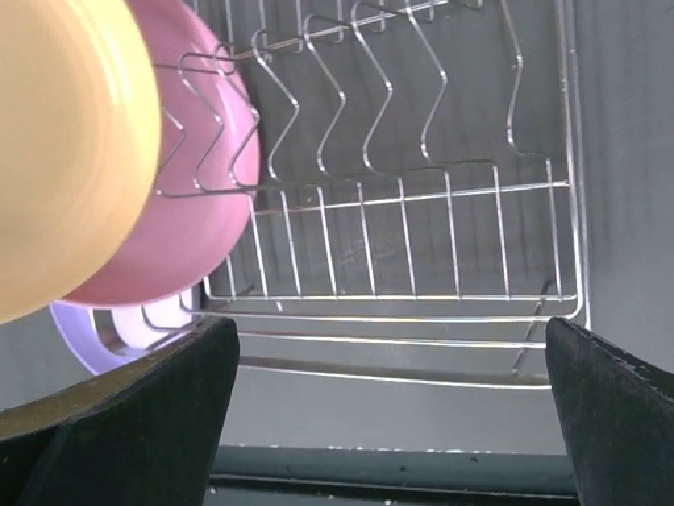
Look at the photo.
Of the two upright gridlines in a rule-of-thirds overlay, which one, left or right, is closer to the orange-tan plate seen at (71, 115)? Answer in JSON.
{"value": "left"}
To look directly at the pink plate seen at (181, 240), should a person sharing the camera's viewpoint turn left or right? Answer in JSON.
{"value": "left"}
